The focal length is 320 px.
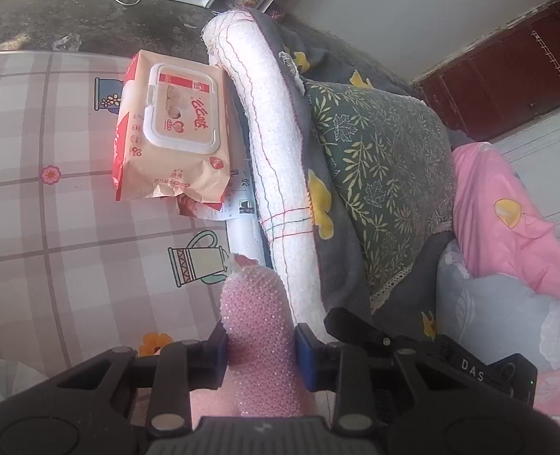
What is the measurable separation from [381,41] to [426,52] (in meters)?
0.489

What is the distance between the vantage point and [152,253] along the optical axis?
0.287 meters

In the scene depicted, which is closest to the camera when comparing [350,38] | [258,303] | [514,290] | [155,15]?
[258,303]

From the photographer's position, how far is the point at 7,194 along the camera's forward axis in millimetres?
214

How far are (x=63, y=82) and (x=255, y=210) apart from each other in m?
0.276

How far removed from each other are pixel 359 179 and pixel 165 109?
231mm

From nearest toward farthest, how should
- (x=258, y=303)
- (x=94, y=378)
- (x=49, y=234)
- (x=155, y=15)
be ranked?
(x=94, y=378) < (x=258, y=303) < (x=49, y=234) < (x=155, y=15)

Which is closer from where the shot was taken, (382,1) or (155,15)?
(155,15)

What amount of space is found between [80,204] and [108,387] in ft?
0.824

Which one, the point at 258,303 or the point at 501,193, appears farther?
the point at 501,193

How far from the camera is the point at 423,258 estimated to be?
0.531 m

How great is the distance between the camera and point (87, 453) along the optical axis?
40mm

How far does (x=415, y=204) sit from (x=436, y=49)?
2.487 meters

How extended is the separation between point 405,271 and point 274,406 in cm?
38.1

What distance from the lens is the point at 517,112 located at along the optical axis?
5.876 ft

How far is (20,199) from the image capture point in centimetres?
22.1

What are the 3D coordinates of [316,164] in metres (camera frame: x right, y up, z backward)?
(0.038, 0.066, -0.327)

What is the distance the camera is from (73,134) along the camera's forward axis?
0.271 m

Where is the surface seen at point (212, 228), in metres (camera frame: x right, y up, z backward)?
(-0.072, -0.001, -0.336)

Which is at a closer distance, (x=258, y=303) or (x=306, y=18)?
(x=258, y=303)

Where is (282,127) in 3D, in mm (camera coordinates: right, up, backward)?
(4, 102, -315)

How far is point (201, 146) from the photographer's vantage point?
0.967ft

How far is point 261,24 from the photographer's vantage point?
0.349m
